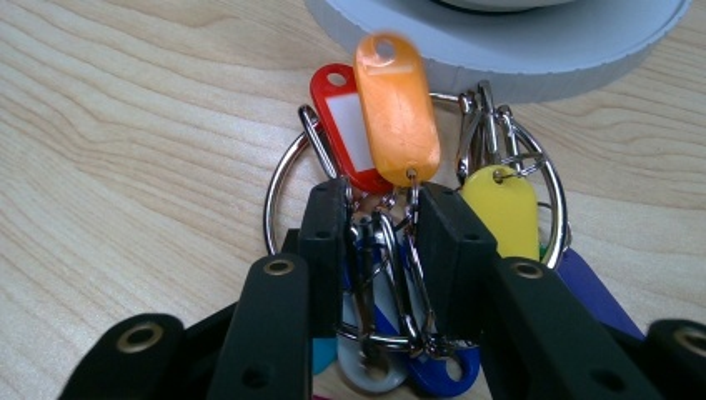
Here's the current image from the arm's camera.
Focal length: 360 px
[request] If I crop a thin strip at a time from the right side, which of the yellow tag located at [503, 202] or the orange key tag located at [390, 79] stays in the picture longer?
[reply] The orange key tag
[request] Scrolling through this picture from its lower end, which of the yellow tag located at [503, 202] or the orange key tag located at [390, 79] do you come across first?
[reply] The yellow tag
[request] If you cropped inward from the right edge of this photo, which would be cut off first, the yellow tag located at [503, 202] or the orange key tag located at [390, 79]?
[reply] The yellow tag
